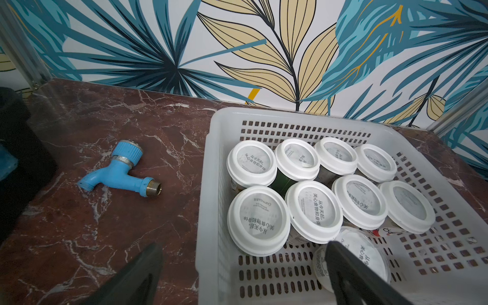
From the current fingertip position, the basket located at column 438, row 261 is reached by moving 274mm to the right, 149mm down and 87mm forward.
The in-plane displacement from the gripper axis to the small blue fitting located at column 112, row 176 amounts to 191mm to the left and 55mm down.
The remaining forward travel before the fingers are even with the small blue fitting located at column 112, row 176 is 145mm.
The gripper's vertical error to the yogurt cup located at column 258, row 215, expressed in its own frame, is 62mm down.
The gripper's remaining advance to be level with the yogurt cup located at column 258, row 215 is 83mm.
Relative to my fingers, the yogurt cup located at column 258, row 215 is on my right.
